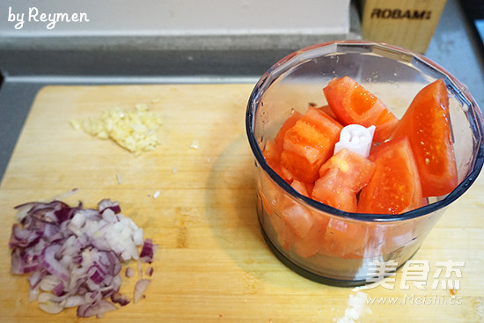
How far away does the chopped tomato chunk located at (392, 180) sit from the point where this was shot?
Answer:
14.8 in
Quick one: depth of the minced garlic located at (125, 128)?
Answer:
18.8 in
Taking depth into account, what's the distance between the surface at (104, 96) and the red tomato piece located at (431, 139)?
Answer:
9.5 in
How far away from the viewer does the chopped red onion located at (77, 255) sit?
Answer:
16.2 in
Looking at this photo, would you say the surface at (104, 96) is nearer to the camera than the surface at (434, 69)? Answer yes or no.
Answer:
No
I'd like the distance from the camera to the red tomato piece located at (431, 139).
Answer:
15.2 in
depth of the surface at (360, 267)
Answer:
15.4 in
